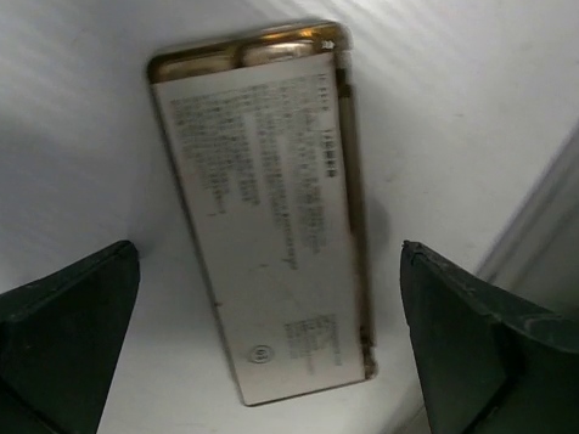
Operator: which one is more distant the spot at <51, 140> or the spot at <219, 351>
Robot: spot at <219, 351>
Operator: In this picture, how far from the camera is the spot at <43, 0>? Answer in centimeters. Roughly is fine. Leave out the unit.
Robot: 11
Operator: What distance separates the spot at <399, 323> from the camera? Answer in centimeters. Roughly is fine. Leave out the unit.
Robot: 18
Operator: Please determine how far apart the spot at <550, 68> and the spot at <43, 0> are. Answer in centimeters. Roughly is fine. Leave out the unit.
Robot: 14
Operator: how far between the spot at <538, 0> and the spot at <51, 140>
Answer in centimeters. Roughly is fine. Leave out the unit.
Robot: 14
